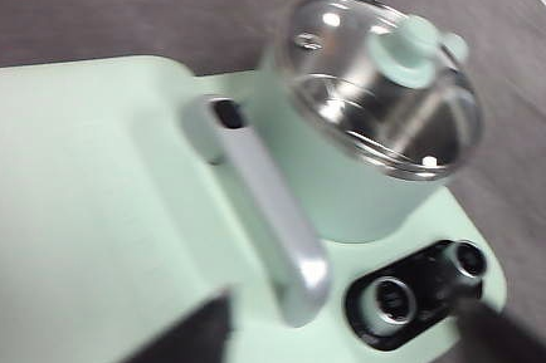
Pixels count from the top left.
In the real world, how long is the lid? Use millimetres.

148 millimetres

